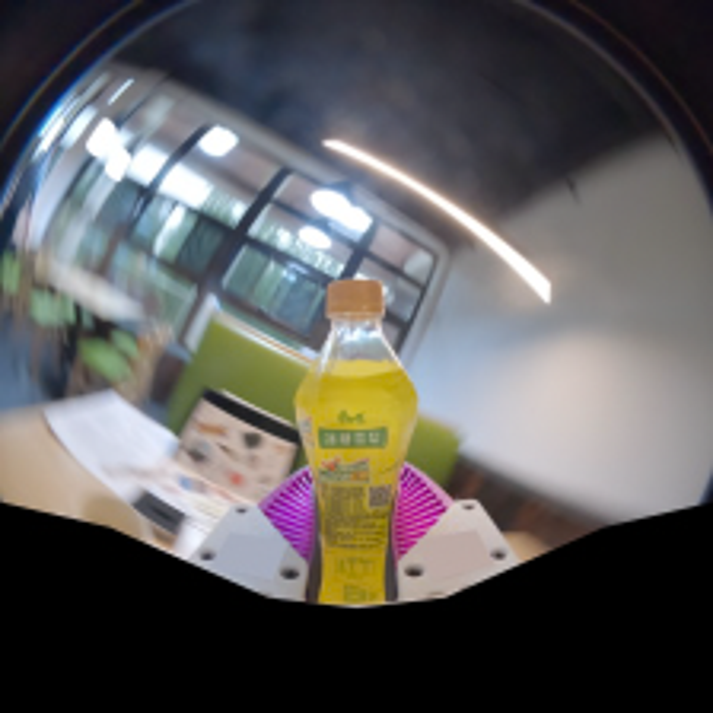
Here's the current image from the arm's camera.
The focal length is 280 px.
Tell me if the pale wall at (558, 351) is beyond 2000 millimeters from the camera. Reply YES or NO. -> NO
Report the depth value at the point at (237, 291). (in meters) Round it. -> It's roughly 2.63 meters from the lens.
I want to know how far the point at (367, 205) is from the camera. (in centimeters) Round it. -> It's about 299 centimeters away.
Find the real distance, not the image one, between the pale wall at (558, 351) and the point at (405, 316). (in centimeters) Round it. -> It comes to 215 centimeters.
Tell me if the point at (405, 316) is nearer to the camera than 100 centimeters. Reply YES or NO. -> NO
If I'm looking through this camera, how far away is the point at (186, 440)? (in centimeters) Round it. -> Roughly 45 centimeters from the viewpoint.
